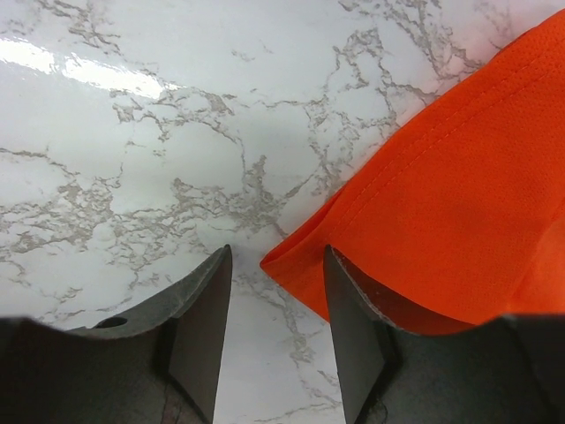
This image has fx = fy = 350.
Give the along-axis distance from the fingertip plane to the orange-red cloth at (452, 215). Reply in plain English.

In the pointing direction, the distance still to close between the jaws and the orange-red cloth is 0.7 inches.

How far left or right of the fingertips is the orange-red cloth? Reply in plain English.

The off-center distance of the orange-red cloth from the gripper centerline is 3.1 inches right.

